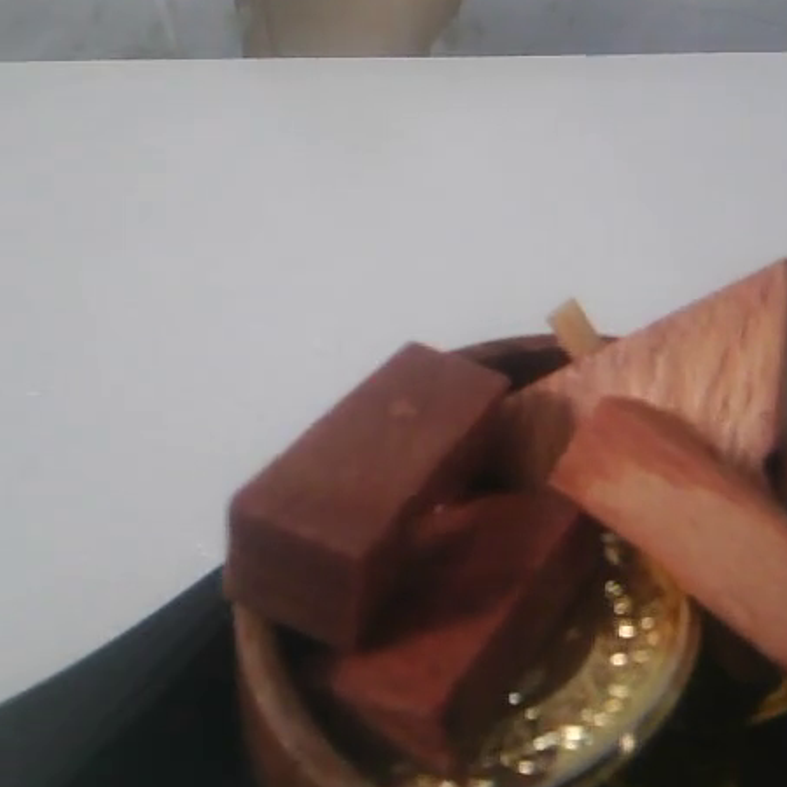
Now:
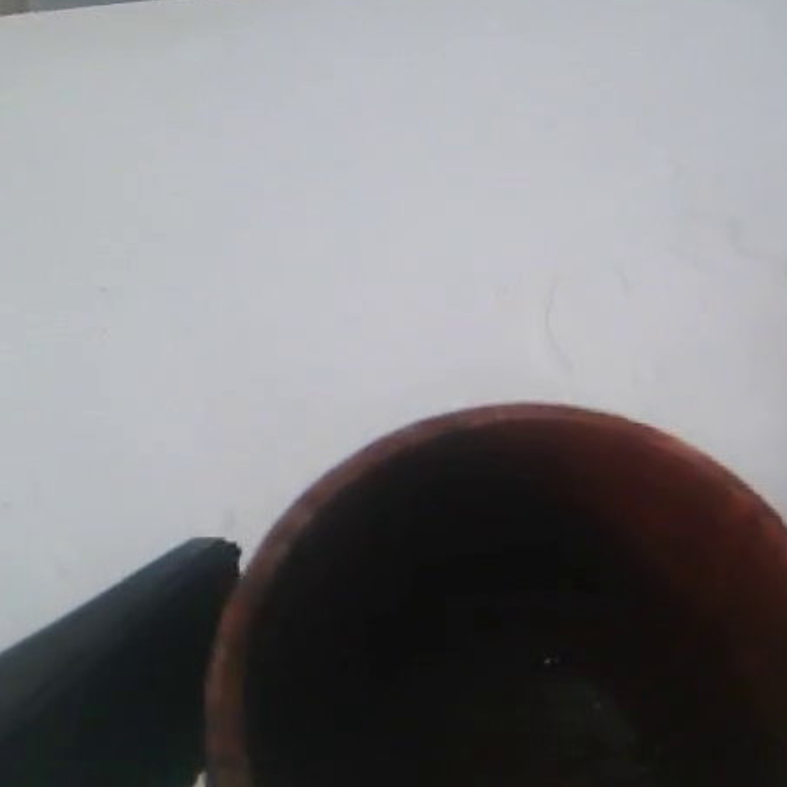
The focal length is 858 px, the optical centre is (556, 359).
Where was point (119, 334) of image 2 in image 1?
[437, 262]
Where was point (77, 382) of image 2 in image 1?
[399, 286]
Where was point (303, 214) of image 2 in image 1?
[598, 205]
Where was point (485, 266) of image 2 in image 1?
[745, 262]
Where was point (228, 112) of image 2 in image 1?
[560, 132]
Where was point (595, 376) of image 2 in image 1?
out of view
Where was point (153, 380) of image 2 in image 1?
[451, 294]
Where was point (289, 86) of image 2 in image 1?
[614, 119]
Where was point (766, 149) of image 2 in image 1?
out of view
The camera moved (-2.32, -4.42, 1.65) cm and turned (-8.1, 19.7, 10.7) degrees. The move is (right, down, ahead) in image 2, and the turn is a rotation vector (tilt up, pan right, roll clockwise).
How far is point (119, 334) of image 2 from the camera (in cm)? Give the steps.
In image 1: (437, 262)
Lens distortion: small
With the camera's turn undone = (437, 262) rotated by (8.1, -19.7, -10.7) degrees = (69, 174)
Disparity in y = 174 − 334 = -160 px
Pixels from centre = 174 − 359 = -185 px
Depth = (focal length × move down − pixels from centre × move ahead) ÷ disparity = (858 × (-4.42) − (-185) × 1.65) ÷ (-160) = (-3792.36 − (-305.25)) ÷ (-160) = -3487.11 ÷ (-160) = 21.8 cm
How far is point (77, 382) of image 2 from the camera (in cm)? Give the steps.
In image 1: (399, 286)
Lens distortion: small
With the camera's turn undone = (399, 286) rotated by (8.1, -19.7, -10.7) degrees = (27, 208)
Disparity in y = 208 − 382 = -174 px
Pixels from centre = 208 − 359 = -151 px
Depth = (focal length × move down − pixels from centre × move ahead) ÷ disparity = (858 × (-4.42) − (-151) × 1.65) ÷ (-174) = (-3792.36 − (-249.15)) ÷ (-174) = -3543.21 ÷ (-174) = 20.4 cm
